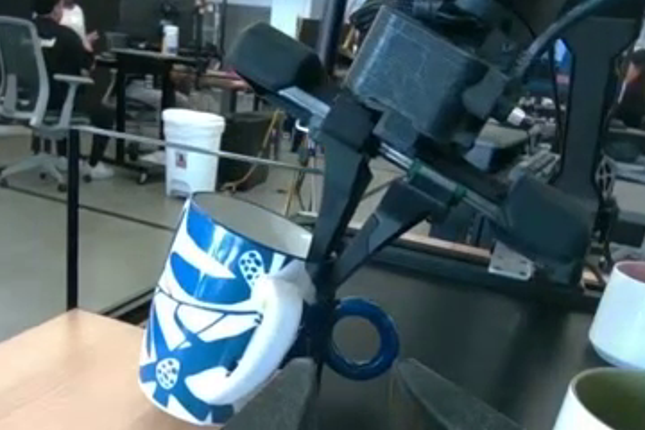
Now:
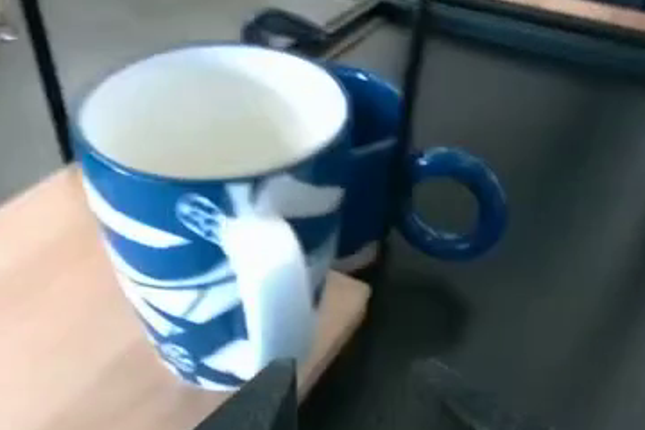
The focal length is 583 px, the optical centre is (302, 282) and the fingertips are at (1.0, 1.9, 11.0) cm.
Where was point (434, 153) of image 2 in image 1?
[348, 299]
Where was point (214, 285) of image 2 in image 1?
[236, 314]
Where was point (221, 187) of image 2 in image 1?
[271, 252]
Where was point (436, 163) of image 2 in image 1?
[349, 306]
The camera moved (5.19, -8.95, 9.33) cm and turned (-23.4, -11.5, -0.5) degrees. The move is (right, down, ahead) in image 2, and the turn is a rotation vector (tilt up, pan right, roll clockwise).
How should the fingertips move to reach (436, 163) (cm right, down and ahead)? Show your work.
Same point in image 1: (349, 306)
Lens distortion: small
Without the rotation = (349, 306) rotated by (23.4, 11.5, 0.5) degrees = (481, 54)
Parallax in y = 54 - 163 = -109 px
Pixels from centre = 54 - 282 = -228 px
Depth = (focal length · move down - pixels from centre · move ahead) / parallax = (583 · (-8.95) - (-228) · 9.33) / (-109) = (-5217.85 - (-2127.24)) / (-109) = -3090.61 / (-109) = 28.4 cm
Right of the camera = (x - centre x) · depth / focal length = (436 - 302) · 28.4 / 583 = 6.5 cm
Down from the camera = (y - centre y) · depth / focal length = (163 - 282) · 28.4 / 583 = -5.8 cm
From the fingertips = (right, down, depth) - fingertips = (6.5, -5.8, 28.4) - (1.0, 1.9, 11.0) = (5.5, -7.7, 17.4) cm
Between the fingers? no
